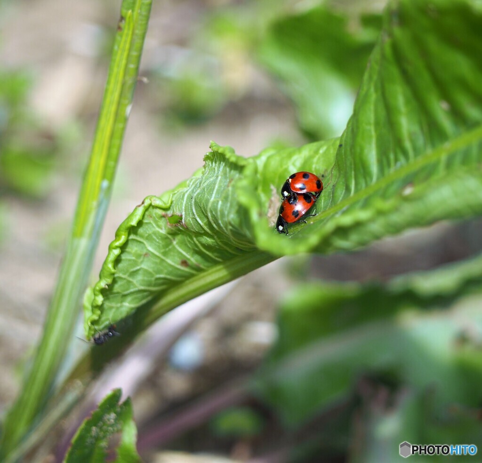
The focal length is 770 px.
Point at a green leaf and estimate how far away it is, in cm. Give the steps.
Position in the image: (172, 240)
Edge pixels: (84, 327), (245, 163)
Size in pixels = √((245 − 84)² + (327 − 163)²) = 230 px
Actual size ≈ 3.3 cm
Distance = focal length × actual size ÷ size in pixels = 770 × 3.3 ÷ 230 = 11.0 cm
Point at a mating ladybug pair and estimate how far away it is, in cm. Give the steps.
Position in the image: (298, 199)
Edge pixels: (279, 233), (311, 173)
Size in pixels = √((311 − 279)² + (233 − 173)²) = 68 px
Actual size ≈ 1.0 cm
Distance = focal length × actual size ÷ size in pixels = 770 × 1.0 ÷ 68 = 11.3 cm
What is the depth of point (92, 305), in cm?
11.2
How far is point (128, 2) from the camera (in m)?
0.117
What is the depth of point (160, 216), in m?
0.112
